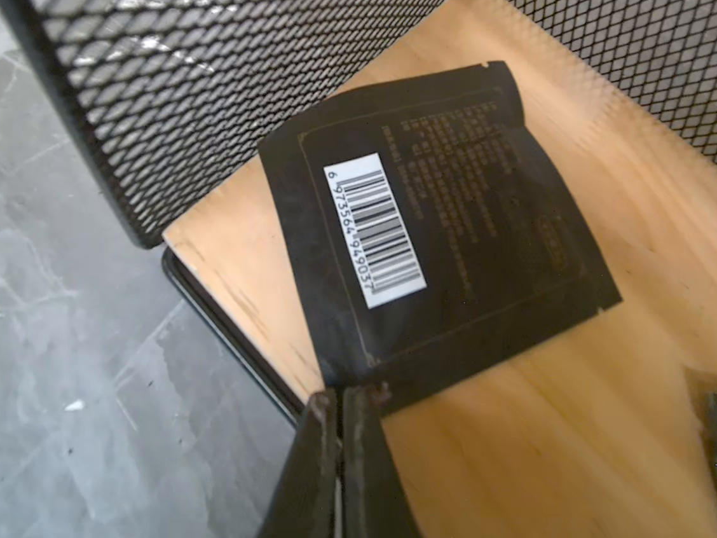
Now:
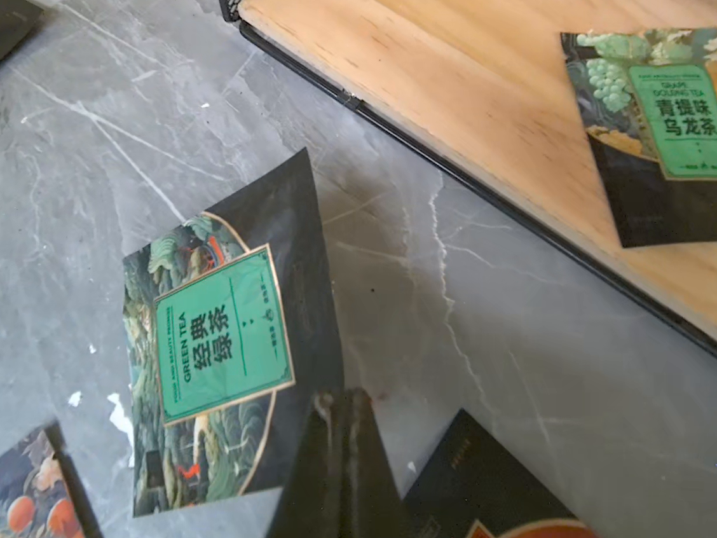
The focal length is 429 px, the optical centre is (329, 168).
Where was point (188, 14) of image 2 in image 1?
[90, 190]
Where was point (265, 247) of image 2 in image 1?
out of view
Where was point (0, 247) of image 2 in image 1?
out of view
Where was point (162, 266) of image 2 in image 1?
out of view
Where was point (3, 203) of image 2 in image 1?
out of view
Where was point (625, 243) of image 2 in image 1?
out of view
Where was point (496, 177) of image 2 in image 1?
out of view
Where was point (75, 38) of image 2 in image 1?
out of view
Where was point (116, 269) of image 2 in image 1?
out of view
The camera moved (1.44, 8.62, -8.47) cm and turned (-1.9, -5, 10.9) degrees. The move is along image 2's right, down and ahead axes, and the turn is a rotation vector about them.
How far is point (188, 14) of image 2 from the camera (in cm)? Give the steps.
In image 1: (90, 190)
Lens distortion: small, but non-square pixels can throw off triangulation
Depth by eye ≈ 21.4 cm
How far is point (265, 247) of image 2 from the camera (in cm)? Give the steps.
In image 1: out of view, so can't triangulate
Depth by eye ≈ 12.8 cm
